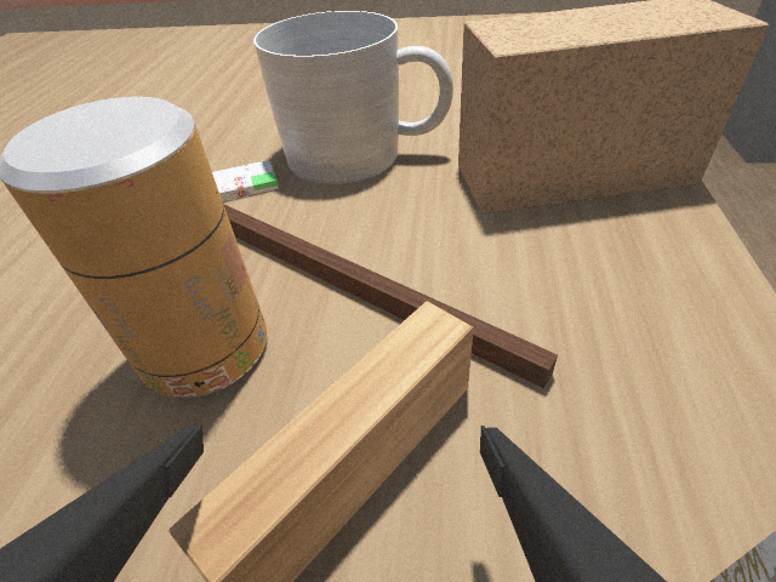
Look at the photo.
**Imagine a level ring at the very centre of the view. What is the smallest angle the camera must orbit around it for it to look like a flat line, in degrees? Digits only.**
44

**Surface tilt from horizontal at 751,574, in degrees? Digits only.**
90

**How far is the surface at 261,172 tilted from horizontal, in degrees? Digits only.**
0

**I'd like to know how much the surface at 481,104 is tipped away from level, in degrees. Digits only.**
90

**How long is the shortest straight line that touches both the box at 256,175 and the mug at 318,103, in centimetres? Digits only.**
1.3

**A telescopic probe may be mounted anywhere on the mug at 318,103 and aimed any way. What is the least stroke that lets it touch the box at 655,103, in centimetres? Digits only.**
1.6

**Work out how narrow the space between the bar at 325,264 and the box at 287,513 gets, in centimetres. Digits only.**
1.7

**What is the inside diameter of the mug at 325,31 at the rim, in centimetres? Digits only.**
9.7

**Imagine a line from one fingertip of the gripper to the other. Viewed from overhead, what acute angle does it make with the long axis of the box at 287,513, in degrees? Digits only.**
47

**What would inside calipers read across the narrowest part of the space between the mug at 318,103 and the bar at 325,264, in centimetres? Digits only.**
6.7

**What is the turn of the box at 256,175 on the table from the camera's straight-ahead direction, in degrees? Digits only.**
75

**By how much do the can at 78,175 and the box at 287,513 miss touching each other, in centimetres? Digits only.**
6.3

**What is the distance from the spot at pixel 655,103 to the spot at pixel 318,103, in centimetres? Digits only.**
20.8

